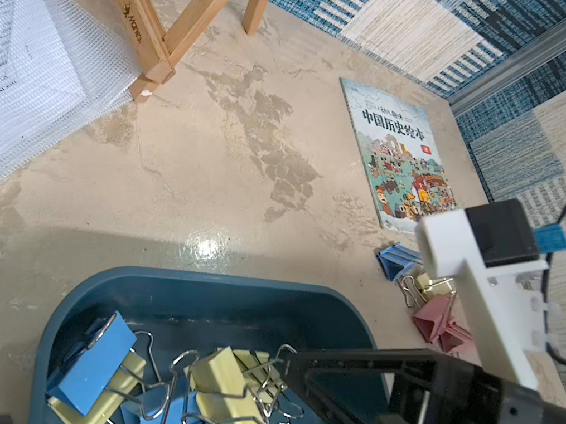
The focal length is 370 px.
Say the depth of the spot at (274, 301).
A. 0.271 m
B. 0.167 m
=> A.
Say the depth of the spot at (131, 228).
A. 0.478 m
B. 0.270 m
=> B.
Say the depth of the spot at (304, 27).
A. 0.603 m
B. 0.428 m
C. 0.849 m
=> A.
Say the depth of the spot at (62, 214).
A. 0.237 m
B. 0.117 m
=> A.
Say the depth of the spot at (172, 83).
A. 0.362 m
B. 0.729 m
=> A.
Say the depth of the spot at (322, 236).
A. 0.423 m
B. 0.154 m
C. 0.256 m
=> A.
